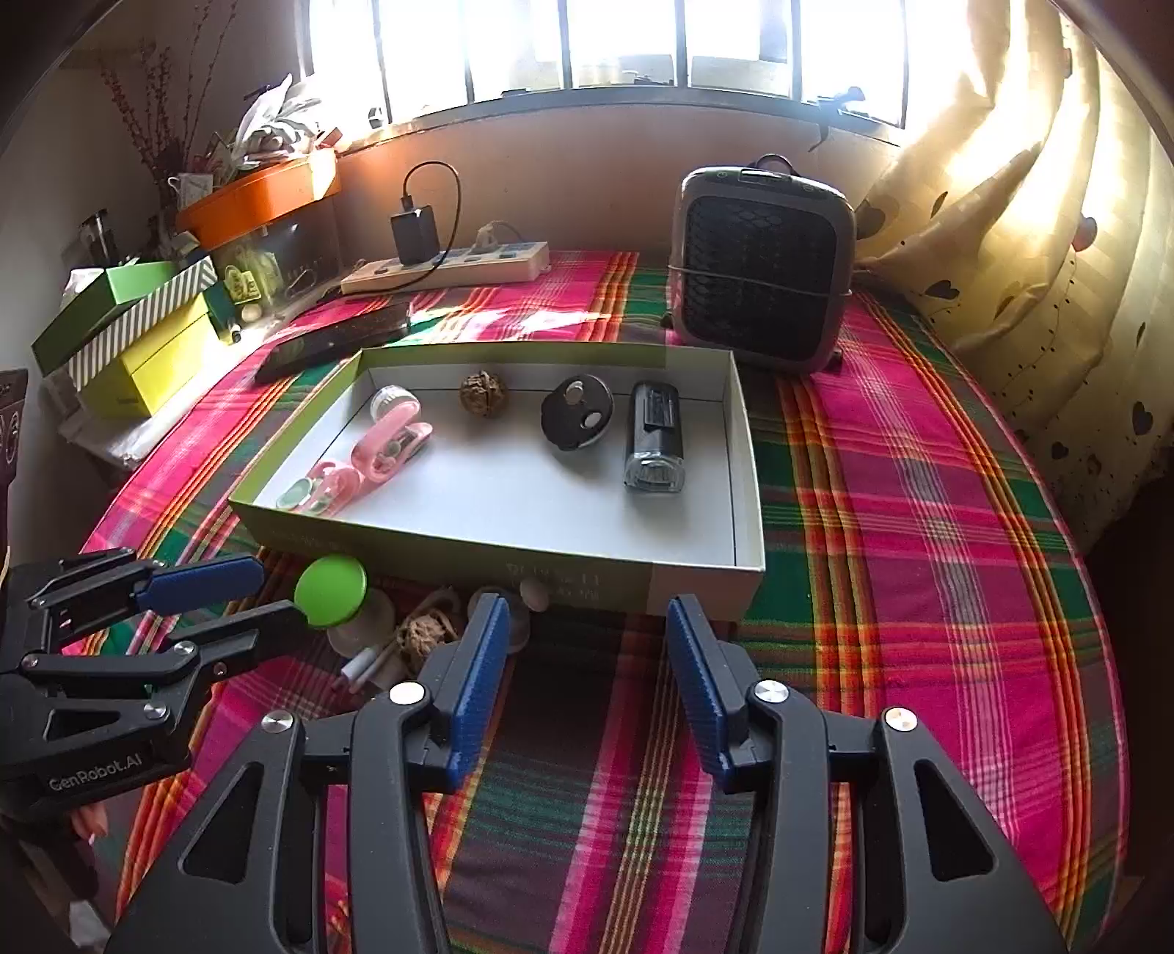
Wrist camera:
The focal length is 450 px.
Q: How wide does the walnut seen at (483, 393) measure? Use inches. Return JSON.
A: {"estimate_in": 1.0}
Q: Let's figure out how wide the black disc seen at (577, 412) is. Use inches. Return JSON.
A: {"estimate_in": 1.6}
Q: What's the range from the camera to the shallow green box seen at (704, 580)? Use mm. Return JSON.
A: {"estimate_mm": 143}
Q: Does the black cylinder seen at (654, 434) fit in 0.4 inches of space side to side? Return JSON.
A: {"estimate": false}
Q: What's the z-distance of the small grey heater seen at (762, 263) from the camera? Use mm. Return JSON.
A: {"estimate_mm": 232}
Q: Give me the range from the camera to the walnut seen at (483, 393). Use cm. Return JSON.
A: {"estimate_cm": 24.2}
